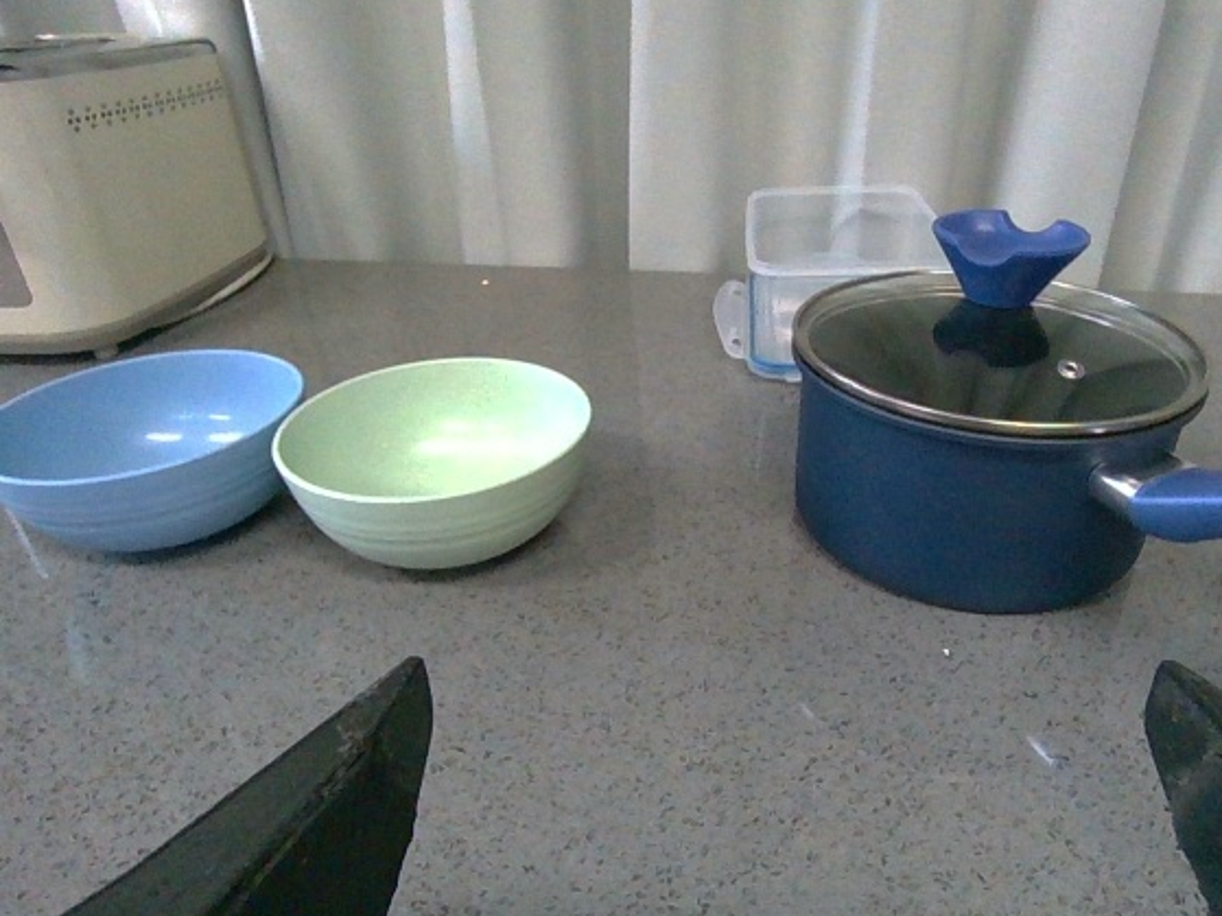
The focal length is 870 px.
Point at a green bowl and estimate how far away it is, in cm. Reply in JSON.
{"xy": [433, 464], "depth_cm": 43.0}
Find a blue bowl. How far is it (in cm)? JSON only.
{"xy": [162, 475], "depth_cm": 34.5}
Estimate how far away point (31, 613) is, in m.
0.35
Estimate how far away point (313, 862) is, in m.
0.07
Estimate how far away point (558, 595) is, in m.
0.36
